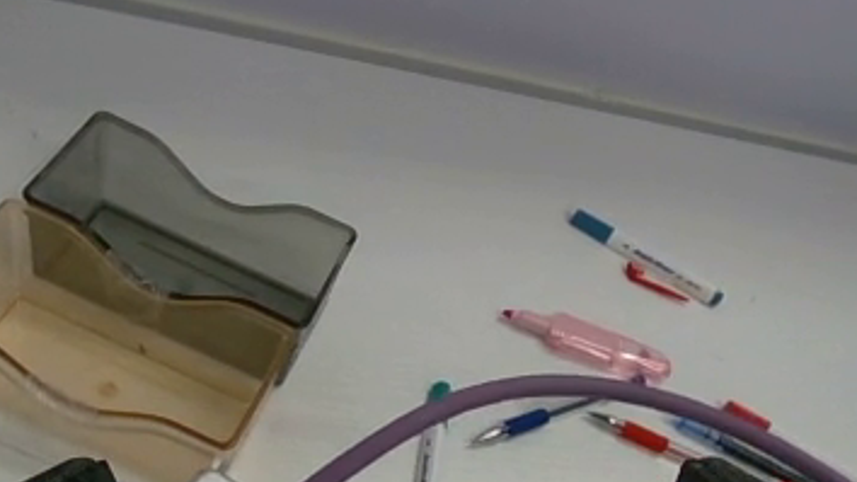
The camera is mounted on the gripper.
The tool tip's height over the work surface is 31.1 cm.
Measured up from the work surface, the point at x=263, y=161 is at 0.0 cm.
